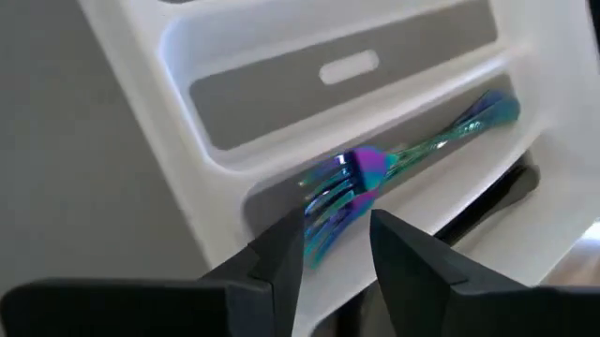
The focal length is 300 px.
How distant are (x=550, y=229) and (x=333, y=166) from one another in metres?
0.17

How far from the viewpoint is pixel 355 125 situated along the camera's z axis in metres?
0.17

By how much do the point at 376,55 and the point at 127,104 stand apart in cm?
13.8

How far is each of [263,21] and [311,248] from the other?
113 millimetres

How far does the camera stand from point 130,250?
0.404 ft

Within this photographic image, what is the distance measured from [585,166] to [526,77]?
3.18 inches

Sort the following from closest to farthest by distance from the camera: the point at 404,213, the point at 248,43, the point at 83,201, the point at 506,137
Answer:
the point at 83,201 → the point at 248,43 → the point at 404,213 → the point at 506,137

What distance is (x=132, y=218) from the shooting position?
124 millimetres

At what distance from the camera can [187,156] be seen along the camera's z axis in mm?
130

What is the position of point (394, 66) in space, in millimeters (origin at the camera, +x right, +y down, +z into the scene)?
(57, -66, 190)

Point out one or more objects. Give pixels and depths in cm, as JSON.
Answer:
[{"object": "rainbow fork", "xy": [375, 183], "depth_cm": 16.7}]

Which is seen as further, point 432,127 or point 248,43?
point 432,127

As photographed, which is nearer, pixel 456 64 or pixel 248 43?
pixel 248 43

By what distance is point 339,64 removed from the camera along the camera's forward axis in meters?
0.17

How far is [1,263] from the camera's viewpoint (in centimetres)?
10.6

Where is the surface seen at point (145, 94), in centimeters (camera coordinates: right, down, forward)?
(-6.5, -3.2, 12.4)

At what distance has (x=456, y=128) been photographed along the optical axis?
20.5cm

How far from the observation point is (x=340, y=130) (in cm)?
16.6
